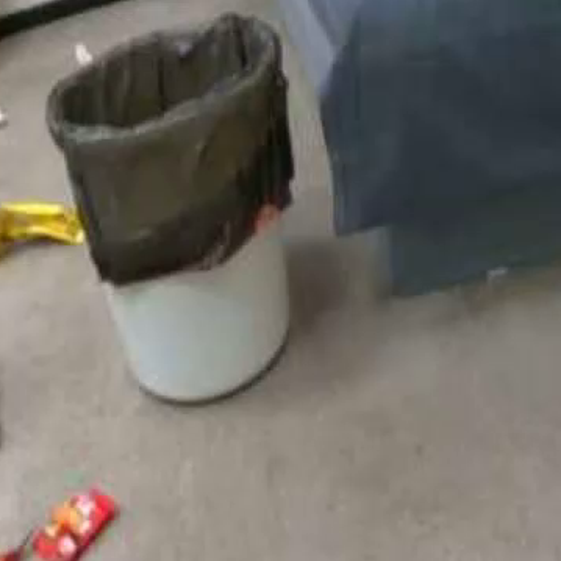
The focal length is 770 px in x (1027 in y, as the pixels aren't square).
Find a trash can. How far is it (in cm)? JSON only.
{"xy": [169, 132], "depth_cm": 69.2}
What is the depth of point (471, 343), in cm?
78.9
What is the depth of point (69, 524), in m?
0.719
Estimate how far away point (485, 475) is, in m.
0.658
